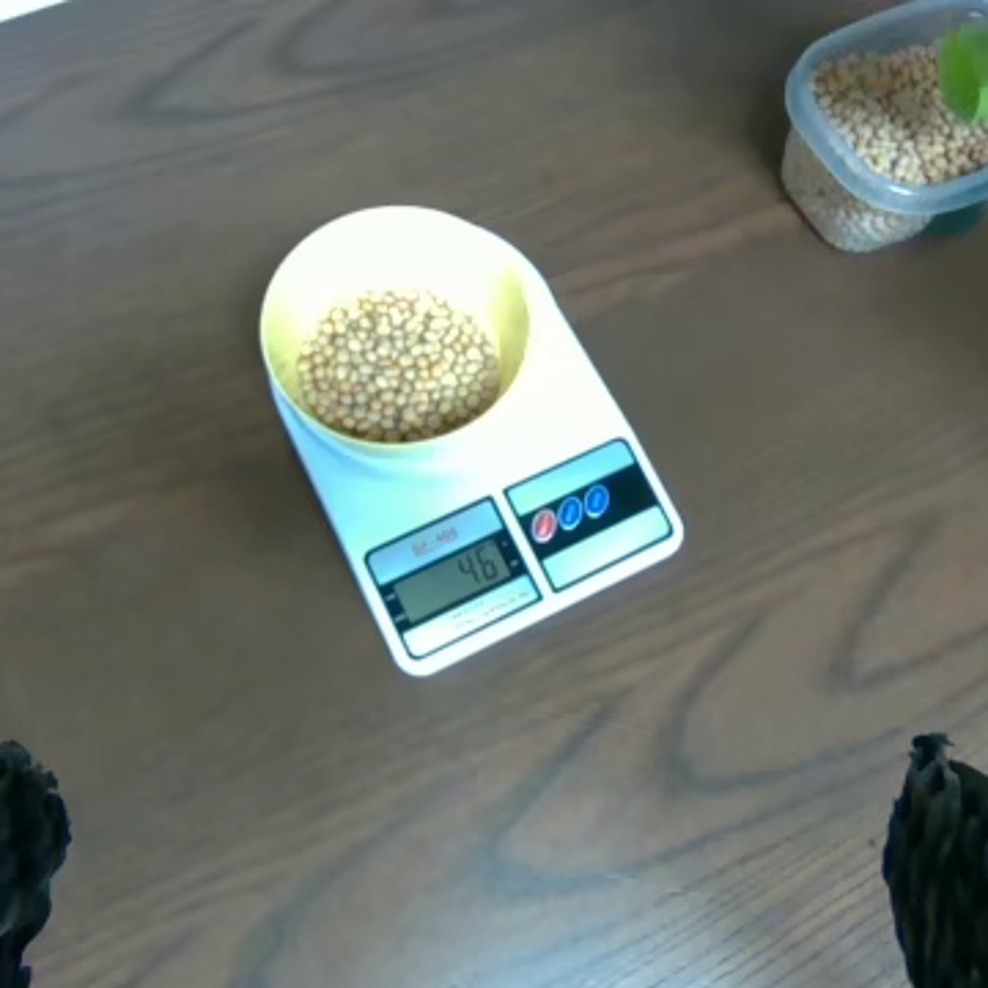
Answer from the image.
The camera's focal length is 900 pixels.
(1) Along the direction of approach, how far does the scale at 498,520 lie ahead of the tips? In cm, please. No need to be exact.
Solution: 30 cm.
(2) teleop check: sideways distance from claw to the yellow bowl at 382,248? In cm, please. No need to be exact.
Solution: Left: 5 cm.
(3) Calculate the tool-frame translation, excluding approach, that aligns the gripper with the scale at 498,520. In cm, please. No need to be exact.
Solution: Right: 1 cm, down: 12 cm.
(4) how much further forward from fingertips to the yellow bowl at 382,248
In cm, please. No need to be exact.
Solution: 35 cm.
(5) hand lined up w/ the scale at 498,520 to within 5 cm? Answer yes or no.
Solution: No.
